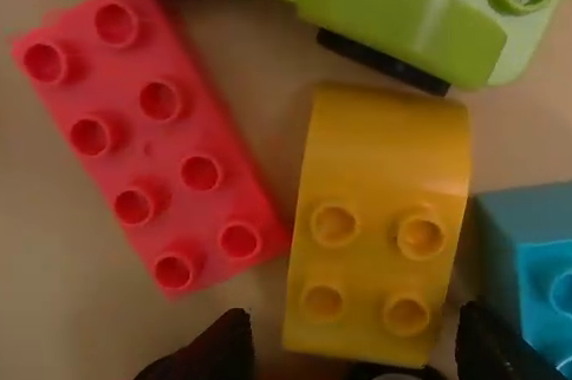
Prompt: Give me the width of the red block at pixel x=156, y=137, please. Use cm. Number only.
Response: 3.2

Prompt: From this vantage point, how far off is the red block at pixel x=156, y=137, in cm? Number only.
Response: 9.5

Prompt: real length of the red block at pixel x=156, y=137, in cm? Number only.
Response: 6.3

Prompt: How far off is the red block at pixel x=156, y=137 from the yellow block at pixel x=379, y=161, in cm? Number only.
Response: 4.7

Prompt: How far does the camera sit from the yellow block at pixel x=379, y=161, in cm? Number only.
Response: 8.6

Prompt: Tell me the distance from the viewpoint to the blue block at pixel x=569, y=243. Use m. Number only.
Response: 0.085

